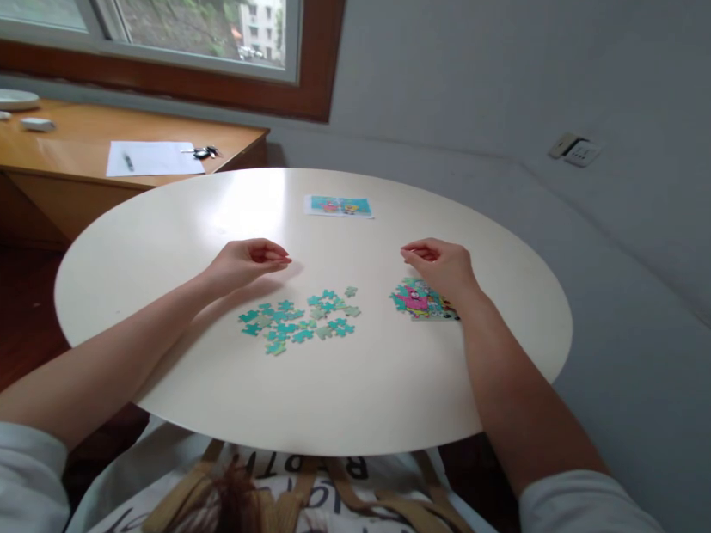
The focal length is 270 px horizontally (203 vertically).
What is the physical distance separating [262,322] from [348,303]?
116 millimetres

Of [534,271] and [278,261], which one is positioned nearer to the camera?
[278,261]

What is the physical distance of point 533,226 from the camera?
1083 mm

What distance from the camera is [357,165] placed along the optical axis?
49.47 inches

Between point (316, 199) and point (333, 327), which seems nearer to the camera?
point (333, 327)

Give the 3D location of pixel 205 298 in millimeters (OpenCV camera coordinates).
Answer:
(-162, 47, 282)

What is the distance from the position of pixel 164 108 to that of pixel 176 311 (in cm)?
138.9

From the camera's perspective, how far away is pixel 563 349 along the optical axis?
37.8 centimetres

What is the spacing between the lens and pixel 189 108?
113.2cm

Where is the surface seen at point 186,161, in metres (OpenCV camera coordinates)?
(-0.457, -0.377, 0.726)

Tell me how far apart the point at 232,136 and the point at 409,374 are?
115.2cm

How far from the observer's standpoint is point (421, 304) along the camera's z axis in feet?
1.28

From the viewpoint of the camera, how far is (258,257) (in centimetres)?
35.3

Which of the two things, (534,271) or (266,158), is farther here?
(266,158)

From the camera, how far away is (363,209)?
0.61 metres

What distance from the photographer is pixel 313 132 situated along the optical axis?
119.7 cm

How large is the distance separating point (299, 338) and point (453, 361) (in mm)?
179

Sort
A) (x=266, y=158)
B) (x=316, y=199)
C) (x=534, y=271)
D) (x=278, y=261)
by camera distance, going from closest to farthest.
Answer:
1. (x=278, y=261)
2. (x=534, y=271)
3. (x=316, y=199)
4. (x=266, y=158)

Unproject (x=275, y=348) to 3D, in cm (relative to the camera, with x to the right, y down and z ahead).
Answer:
(-8.8, 12.0, 29.0)

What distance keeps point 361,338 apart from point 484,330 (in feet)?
0.43

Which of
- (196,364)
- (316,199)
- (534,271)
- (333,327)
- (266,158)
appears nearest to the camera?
(196,364)

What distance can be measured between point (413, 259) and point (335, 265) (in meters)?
0.13

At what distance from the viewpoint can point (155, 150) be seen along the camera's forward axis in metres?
0.74
